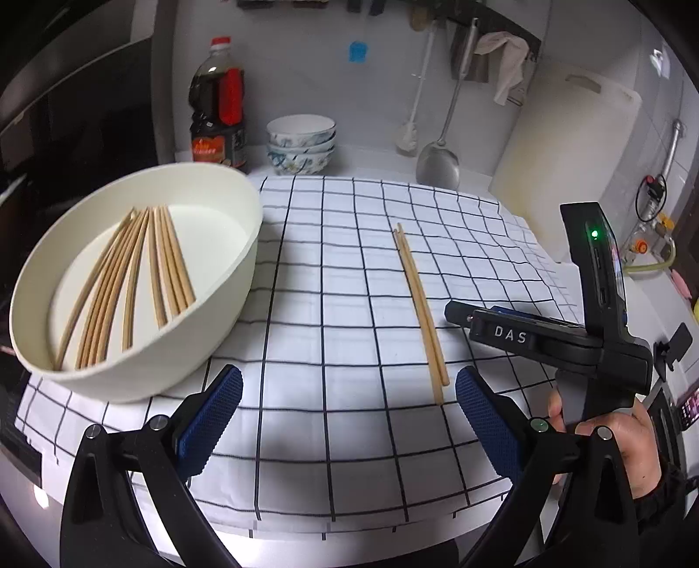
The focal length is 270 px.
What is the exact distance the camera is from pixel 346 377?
0.661 ft

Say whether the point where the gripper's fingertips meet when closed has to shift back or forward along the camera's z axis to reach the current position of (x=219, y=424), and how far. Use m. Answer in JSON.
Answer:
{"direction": "back", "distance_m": 0.047}

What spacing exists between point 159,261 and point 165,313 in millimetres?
71

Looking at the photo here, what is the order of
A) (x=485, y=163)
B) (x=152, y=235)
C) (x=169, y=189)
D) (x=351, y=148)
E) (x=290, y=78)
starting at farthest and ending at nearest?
(x=485, y=163)
(x=351, y=148)
(x=290, y=78)
(x=169, y=189)
(x=152, y=235)

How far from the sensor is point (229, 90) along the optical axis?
0.926 feet

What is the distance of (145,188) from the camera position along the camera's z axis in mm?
253

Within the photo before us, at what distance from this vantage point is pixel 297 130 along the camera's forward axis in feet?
1.218

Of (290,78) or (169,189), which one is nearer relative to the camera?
(169,189)

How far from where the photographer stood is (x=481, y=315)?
0.150 meters

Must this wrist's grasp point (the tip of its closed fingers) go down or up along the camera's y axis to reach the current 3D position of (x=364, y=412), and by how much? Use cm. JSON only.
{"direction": "down", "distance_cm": 5.3}

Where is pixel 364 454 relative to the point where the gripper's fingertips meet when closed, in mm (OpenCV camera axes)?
(10, 76, 28)

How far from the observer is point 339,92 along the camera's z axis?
1.283ft

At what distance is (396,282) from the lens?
284 mm

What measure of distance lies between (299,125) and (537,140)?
0.468 meters

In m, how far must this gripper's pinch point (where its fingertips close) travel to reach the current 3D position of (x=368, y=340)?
0.101

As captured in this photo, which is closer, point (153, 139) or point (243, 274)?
point (243, 274)

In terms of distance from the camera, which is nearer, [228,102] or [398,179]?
[228,102]

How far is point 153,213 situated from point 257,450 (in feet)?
1.007

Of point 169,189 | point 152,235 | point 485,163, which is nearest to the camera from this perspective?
point 152,235

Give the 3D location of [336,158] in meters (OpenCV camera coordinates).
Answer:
(-0.026, -0.265, 0.483)

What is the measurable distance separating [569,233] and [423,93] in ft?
1.461

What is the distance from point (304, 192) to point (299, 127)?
0.127 metres

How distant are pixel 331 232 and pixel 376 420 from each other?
0.228 m

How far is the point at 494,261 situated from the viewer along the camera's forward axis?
13.52 inches

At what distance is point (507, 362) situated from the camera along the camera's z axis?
0.231 metres

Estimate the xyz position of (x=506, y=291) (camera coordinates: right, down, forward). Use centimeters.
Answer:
(20.4, -0.1, 30.8)

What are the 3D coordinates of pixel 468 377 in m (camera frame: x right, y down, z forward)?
(0.048, 0.034, 0.098)
